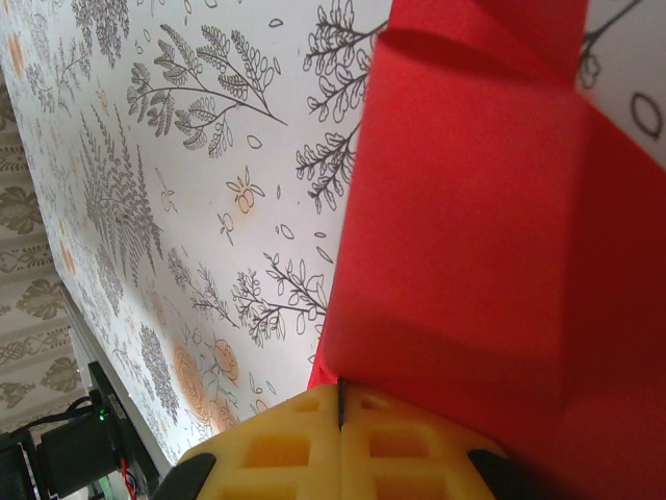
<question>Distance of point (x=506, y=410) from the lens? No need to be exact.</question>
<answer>6 cm</answer>
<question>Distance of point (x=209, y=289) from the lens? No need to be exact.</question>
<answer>15 cm</answer>
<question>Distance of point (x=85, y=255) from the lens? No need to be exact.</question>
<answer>35 cm</answer>
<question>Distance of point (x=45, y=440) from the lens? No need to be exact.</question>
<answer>37 cm</answer>
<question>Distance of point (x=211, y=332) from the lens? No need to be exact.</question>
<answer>15 cm</answer>
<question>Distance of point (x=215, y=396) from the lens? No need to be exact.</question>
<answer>17 cm</answer>
